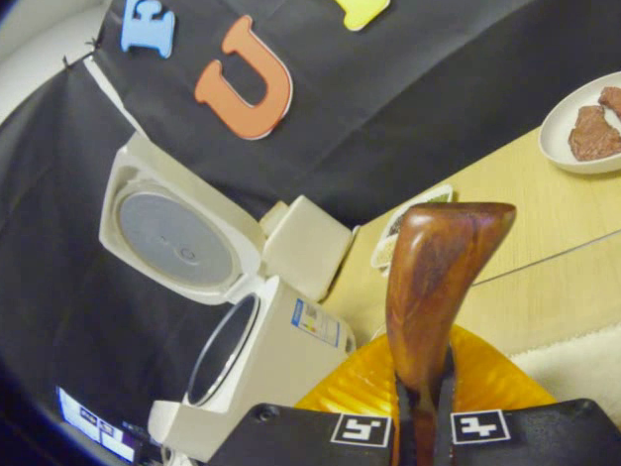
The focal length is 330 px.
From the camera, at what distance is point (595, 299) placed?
168 millimetres

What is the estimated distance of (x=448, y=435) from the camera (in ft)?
0.202

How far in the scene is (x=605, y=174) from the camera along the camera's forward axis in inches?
8.93

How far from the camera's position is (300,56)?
609 mm

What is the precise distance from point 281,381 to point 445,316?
0.247 m

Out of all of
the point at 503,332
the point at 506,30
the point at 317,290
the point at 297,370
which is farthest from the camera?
the point at 317,290

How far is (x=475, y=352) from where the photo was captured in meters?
0.102

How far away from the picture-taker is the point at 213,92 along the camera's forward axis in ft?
2.614

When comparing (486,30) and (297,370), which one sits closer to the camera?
(297,370)

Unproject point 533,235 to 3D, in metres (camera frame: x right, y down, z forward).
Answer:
(0.236, 0.008, 0.281)

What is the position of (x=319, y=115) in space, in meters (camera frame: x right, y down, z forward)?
(0.007, -0.298, 0.683)

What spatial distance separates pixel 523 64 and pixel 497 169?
9.30 inches

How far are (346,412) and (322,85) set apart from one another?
691mm

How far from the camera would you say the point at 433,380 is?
0.299ft

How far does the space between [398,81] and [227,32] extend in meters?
0.494

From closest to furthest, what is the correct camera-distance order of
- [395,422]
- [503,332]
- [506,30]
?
[395,422] < [503,332] < [506,30]

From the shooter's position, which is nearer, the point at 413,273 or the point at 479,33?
the point at 413,273

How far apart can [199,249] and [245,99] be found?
1.765 ft

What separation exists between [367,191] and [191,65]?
67.5cm

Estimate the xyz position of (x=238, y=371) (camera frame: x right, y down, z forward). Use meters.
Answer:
(-0.078, 0.143, 0.267)

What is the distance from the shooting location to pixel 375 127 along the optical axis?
63.0cm

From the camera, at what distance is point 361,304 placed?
503mm

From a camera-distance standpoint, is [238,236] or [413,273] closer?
[413,273]
